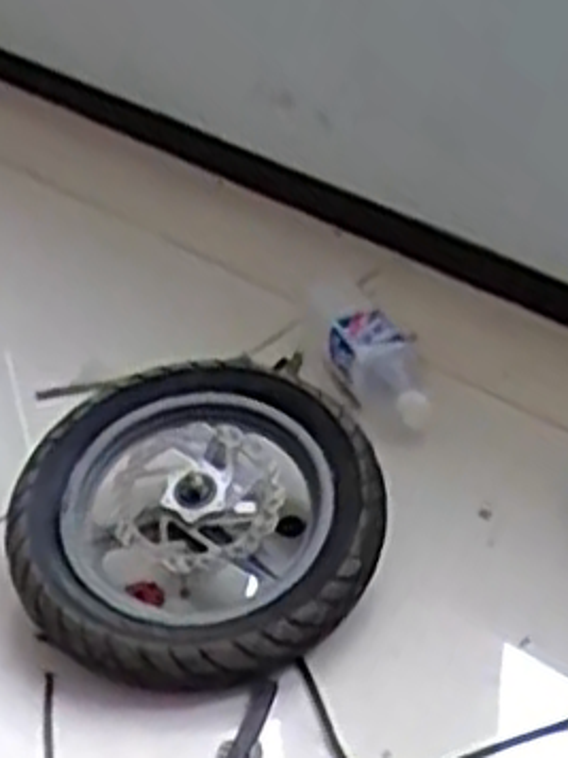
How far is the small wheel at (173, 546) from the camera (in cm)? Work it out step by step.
Opposite edges: (6, 524), (386, 524)
Actual size ≈ 29.9 cm
Apparent size = 386 - 6 = 380 px
Focal length ≈ 1320 px
Depth = focal length * actual size / apparent size = 1320 * 29.9 / 380 = 103.9 cm
